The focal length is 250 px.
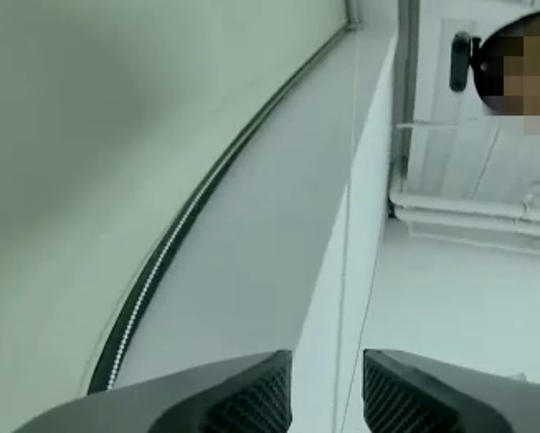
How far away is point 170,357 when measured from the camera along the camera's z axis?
27.6 centimetres

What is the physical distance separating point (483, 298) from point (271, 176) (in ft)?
6.065

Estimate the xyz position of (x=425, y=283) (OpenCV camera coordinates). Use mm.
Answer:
(1112, 490, 1539)

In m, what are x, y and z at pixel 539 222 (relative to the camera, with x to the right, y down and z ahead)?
(1.875, 0.011, 1.130)

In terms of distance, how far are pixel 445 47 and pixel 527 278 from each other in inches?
69.39

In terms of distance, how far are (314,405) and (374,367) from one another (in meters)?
0.338

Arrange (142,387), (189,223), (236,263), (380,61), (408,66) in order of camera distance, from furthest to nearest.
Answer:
(408,66)
(380,61)
(189,223)
(236,263)
(142,387)

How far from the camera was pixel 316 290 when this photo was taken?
0.272 meters

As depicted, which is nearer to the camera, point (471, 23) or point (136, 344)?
point (136, 344)

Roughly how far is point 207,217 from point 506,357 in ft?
6.343

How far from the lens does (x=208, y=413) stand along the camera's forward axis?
6.4 centimetres

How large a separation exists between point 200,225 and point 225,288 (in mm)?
129

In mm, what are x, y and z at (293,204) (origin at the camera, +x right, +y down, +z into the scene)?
(33, -18, 359)

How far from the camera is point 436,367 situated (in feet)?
0.228

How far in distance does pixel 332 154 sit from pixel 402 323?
5.014 ft

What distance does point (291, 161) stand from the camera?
1.393 ft

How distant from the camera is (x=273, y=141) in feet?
1.592

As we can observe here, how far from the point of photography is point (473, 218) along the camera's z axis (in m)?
1.393

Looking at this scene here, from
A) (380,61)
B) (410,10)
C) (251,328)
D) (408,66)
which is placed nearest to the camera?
(251,328)

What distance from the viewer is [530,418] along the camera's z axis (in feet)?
0.097

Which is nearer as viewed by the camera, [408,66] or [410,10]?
[410,10]

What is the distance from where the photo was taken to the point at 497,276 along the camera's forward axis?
4.393 ft
